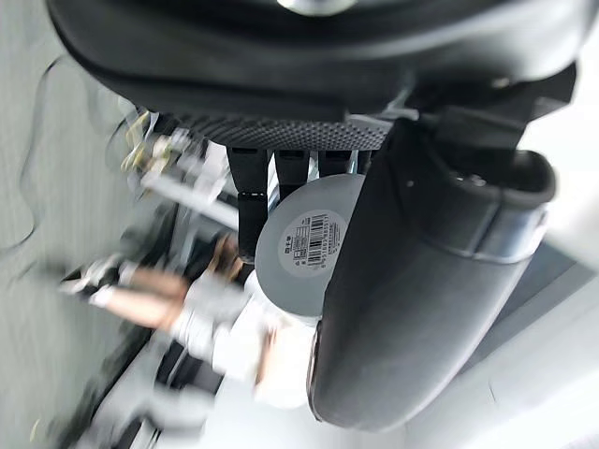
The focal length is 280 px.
Relative to the camera, the paper label @ (x=309, y=241) sits at a depth of 4.3 inches.
The z-distance from the camera to the spot at pixel (x=301, y=282) is 4.1 inches.
For the spot at pixel (x=243, y=243) versus the spot at pixel (x=380, y=307), the deeper object is the spot at pixel (x=243, y=243).
Measured in 3D, the distance from the spot at pixel (x=270, y=291) to the paper label @ (x=309, y=241) is 1.0 inches.
In this image, the depth of the spot at pixel (x=270, y=291) is roughly 4.1 inches.
